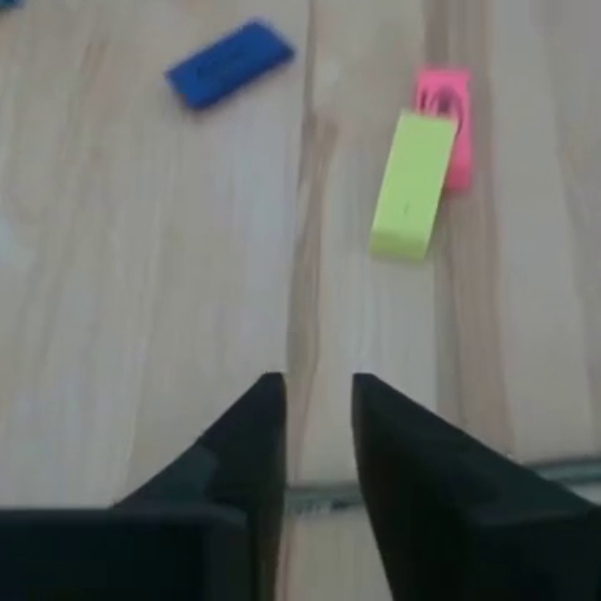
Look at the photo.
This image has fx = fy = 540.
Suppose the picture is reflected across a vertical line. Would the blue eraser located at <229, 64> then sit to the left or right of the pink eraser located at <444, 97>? right
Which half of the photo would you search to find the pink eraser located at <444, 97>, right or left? right
